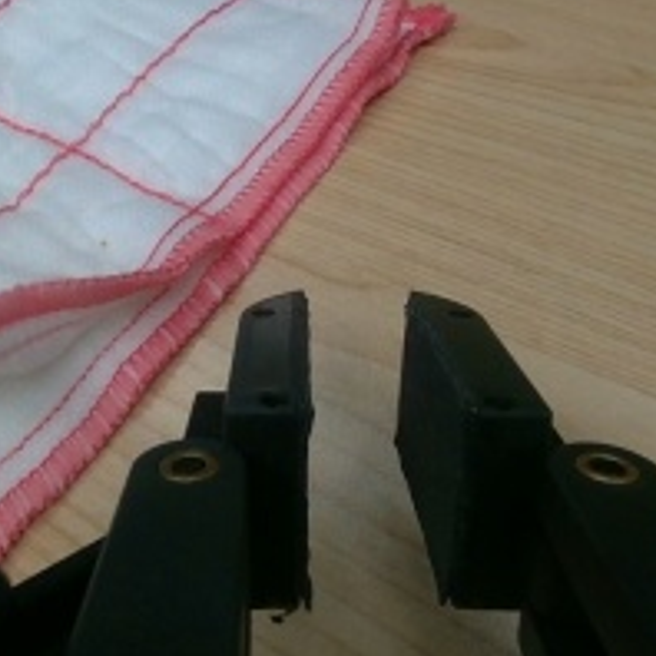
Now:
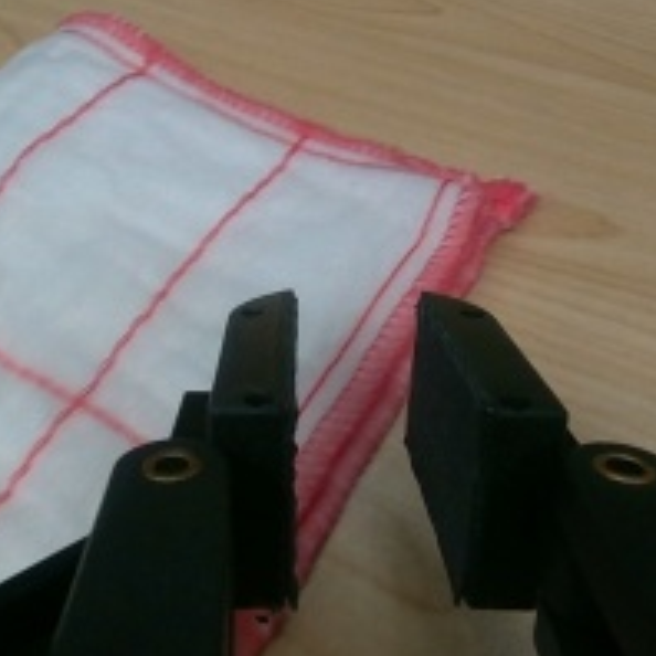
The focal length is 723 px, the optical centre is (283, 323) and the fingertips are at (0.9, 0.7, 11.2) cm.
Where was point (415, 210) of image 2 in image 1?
[349, 14]
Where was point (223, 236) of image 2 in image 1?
[194, 37]
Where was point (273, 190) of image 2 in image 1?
[235, 8]
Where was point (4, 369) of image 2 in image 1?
[13, 130]
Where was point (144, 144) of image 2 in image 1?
out of view
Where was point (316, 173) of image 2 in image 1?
out of view
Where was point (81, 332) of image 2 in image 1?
[74, 103]
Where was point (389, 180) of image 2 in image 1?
out of view
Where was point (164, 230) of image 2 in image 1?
[144, 32]
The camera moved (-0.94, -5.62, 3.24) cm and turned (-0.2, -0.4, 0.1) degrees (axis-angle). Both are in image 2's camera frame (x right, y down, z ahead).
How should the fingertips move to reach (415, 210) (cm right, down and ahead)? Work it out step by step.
Match in image 1: (349, 14)
Lens distortion: small
Without the rotation = (349, 14) rotated by (0.2, 0.4, -0.1) degrees = (354, 11)
Shift in y = 11 - 210 = -199 px
Pixels from centre = 11 - 323 = -312 px
Depth = (focal length * move down - pixels from centre * move ahead) / shift = (723 * (-5.62) - (-312) * 3.24) / (-199) = (-4063.26 - (-1010.88)) / (-199) = -3052.38 / (-199) = 15.3 cm
Right of the camera = (x - centre x) * depth / focal length = (415 - 283) * 15.3 / 723 = 2.8 cm
Down from the camera = (y - centre y) * depth / focal length = (210 - 323) * 15.3 / 723 = -2.4 cm
From the fingertips = (right, down, depth) - fingertips = (2.8, -2.4, 15.3) - (0.9, 0.7, 11.2) = (1.9, -3.1, 4.1) cm
Would closing now pinch that exact spot? no
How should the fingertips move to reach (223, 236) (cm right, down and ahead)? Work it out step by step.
Match in image 1: (194, 37)
Lens distortion: small
Without the rotation = (194, 37) rotated by (0.2, 0.4, -0.1) degrees = (198, 34)
Shift in y = 34 - 236 = -202 px
Pixels from centre = 34 - 323 = -289 px
Depth = (focal length * move down - pixels from centre * move ahead) / shift = (723 * (-5.62) - (-289) * 3.24) / (-202) = (-4063.26 - (-936.36)) / (-202) = -3126.9 / (-202) = 15.5 cm
Right of the camera = (x - centre x) * depth / focal length = (223 - 283) * 15.5 / 723 = -1.3 cm
Down from the camera = (y - centre y) * depth / focal length = (236 - 323) * 15.5 / 723 = -1.9 cm
From the fingertips = (right, down, depth) - fingertips = (-1.3, -1.9, 15.5) - (0.9, 0.7, 11.2) = (-2.2, -2.6, 4.3) cm
Would closing now pinch that exact spot? no
